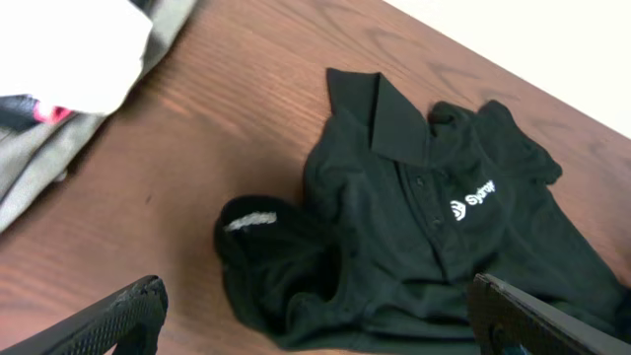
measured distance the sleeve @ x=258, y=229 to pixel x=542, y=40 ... 0.54 m
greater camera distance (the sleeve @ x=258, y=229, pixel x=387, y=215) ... pixel x=387, y=215
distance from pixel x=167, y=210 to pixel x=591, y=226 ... 0.56 m
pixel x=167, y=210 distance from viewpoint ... 0.26 m
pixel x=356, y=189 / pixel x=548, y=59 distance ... 0.46 m
